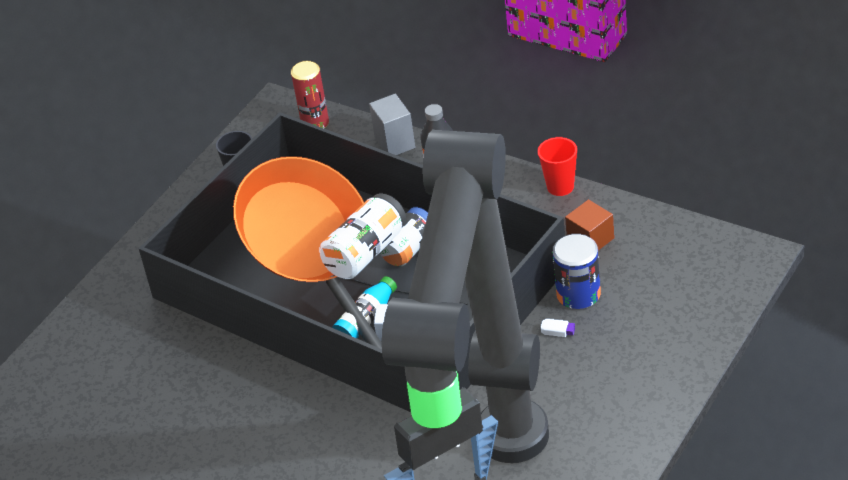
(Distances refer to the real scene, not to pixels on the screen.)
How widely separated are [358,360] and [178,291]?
0.385 m

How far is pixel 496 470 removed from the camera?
3.072 metres

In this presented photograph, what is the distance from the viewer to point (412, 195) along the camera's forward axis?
3490mm

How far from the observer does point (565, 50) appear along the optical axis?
4764mm

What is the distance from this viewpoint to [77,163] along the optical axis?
4666 millimetres

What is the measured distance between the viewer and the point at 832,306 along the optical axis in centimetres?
407.1

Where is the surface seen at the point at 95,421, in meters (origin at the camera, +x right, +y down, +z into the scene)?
(-0.538, 0.297, 3.238)

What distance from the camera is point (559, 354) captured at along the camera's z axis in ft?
10.611

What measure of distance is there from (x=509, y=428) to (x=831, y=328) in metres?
1.204

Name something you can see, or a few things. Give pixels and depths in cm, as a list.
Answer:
- bottle (367, 306): 329.9 cm
- pan (297, 222): 339.3 cm

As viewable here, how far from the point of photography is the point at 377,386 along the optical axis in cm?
318.6

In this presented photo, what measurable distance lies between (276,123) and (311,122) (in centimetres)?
13.6

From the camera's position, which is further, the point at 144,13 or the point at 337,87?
the point at 144,13

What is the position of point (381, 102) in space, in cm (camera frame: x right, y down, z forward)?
(-7.8, -25.2, 362.0)

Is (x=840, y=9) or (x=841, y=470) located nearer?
(x=841, y=470)

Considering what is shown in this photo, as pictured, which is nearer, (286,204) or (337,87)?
(286,204)

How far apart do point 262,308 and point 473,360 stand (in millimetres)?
444

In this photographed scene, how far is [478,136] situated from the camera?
2591 millimetres
